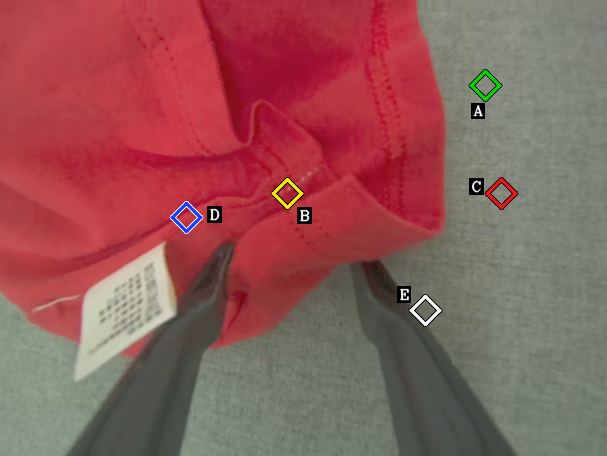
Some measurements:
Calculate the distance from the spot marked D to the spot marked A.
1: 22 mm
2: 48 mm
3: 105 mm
3: 105 mm
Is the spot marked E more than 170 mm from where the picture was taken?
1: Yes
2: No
2: No
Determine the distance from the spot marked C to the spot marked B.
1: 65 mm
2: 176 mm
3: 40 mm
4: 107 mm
1: 65 mm
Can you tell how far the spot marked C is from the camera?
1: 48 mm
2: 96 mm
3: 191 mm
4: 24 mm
2: 96 mm
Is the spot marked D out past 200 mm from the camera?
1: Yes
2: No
2: No
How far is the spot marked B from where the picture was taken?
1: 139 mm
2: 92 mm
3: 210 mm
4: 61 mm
2: 92 mm
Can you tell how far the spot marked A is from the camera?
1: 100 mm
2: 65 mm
1: 100 mm
